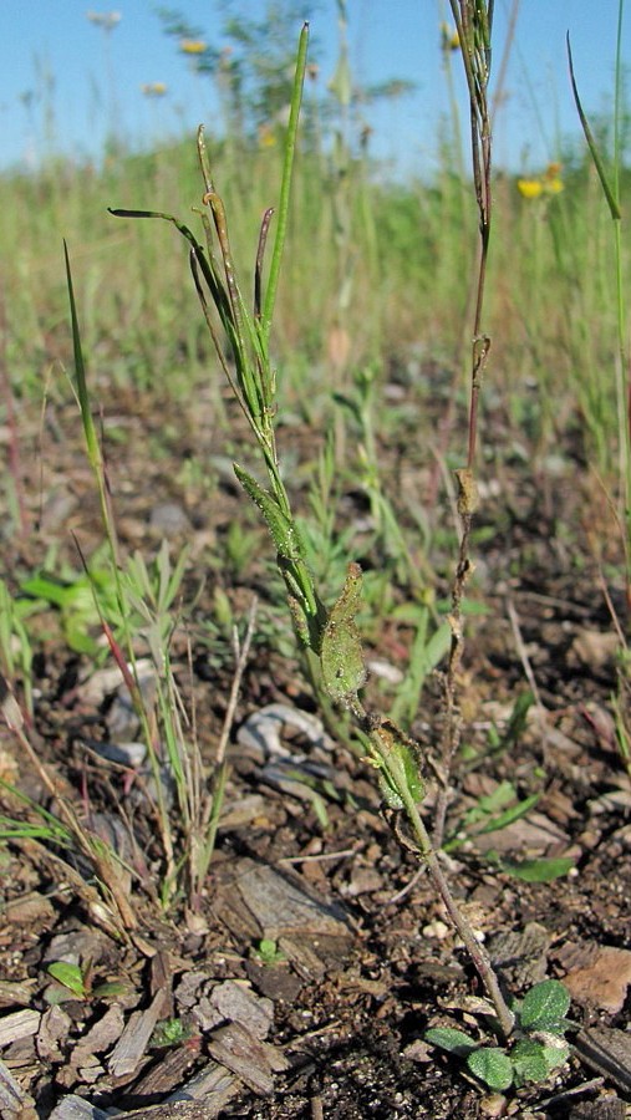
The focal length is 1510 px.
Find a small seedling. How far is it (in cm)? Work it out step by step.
Location: (523, 1043)
Edge pixels: (466, 1063), (568, 1019)
Size in pixels = √((568 - 466)² + (1063 - 1019)²) = 111 px
Actual size ≈ 2.3 cm
Distance = focal length · actual size / size in pixels = 1510 · 2.3 / 111 = 31.3 cm
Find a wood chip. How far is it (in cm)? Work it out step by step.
Location: (135, 1039)
Edge pixels: (113, 1077), (161, 993)
Size in pixels = √((161 - 113)² + (1077 - 993)²) = 97 px
Actual size ≈ 2.1 cm
Distance = focal length · actual size / size in pixels = 1510 · 2.1 / 97 = 32.7 cm
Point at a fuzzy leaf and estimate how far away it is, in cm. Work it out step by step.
Location: (344, 642)
Edge pixels: (340, 701), (350, 564)
Size in pixels = √((350 - 340)² + (701 - 564)²) = 137 px
Actual size ≈ 2.5 cm
Distance = focal length · actual size / size in pixels = 1510 · 2.5 / 137 = 27.6 cm
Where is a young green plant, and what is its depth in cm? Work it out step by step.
Location: (276, 503)
Edge pixels: (306, 25), (508, 1033)
Size in pixels = √((508 - 306)² + (1033 - 25)²) = 1028 px
Actual size ≈ 18.8 cm
Distance = focal length · actual size / size in pixels = 1510 · 18.8 / 1028 = 27.6 cm
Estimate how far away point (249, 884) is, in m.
0.378
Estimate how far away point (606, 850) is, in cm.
39.5
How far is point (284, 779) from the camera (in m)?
0.420
